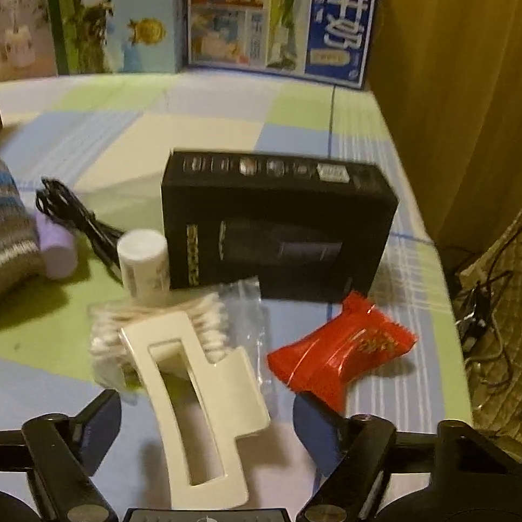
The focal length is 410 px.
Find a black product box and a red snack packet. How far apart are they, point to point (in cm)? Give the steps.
Black product box: pixel (299, 223), depth ~ 21.1 cm
Red snack packet: pixel (359, 340), depth ~ 19.4 cm
Offset in the image plane ~ 6.8 cm
Depth offset = 21.1 - 19.4 = 1.7 cm
Total distance = sqrt(offset in the image plane**2 + depth offset**2) = sqrt(6.8**2 + 1.7**2) = 7.0 cm
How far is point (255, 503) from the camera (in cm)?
16.4
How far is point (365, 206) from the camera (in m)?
0.198
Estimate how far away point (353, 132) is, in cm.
41.8
